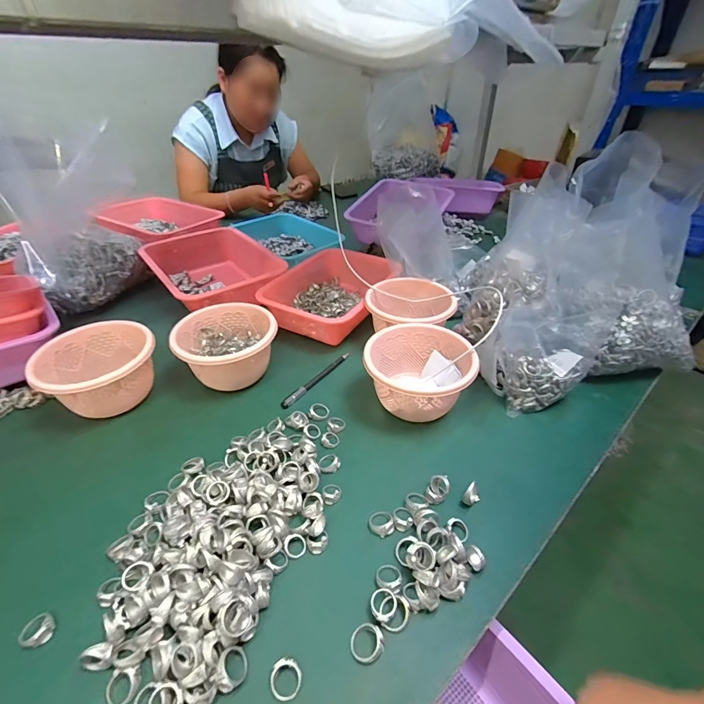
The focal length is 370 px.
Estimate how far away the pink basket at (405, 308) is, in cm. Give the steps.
Edges: (365, 306), (457, 298)
Physical size across the line of sight ≈ 15.9 cm
Size in pixels = √((457 - 365)² + (306 - 298)²) = 92 px
Distance = focal length × physical size / size in pixels = 370 × 15.9 / 92 = 63.9 cm
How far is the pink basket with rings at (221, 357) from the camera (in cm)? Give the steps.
Edges: (168, 337), (275, 337)
Physical size across the line of sight ≈ 16.5 cm
Size in pixels = 275 - 168 = 107 px
Distance = focal length × physical size / size in pixels = 370 × 16.5 / 107 = 57.1 cm
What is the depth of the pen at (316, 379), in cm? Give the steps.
Edges: (281, 408), (347, 353)
Physical size across the line of sight ≈ 13.5 cm
Size in pixels = √((347 - 281)² + (408 - 353)²) = 86 px
Distance = focal length × physical size / size in pixels = 370 × 13.5 / 86 = 58.1 cm
